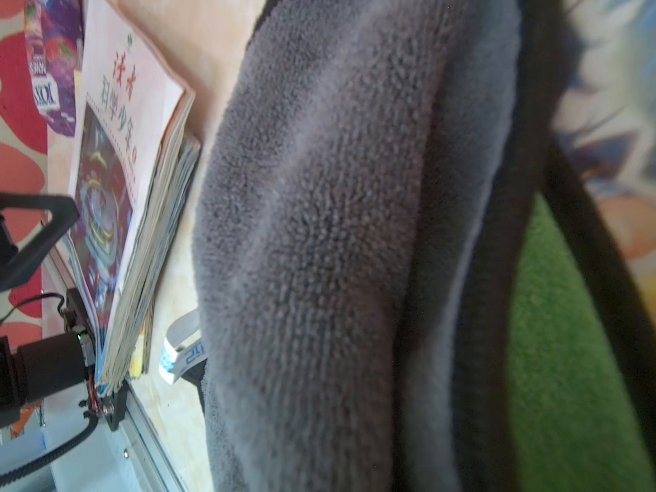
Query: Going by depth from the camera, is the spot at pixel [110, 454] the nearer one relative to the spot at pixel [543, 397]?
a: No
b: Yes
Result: a: No
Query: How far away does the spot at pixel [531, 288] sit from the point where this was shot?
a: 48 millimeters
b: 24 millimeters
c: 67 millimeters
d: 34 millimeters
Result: c: 67 millimeters
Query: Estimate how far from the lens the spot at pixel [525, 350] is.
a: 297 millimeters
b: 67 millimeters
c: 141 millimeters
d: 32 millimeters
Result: b: 67 millimeters
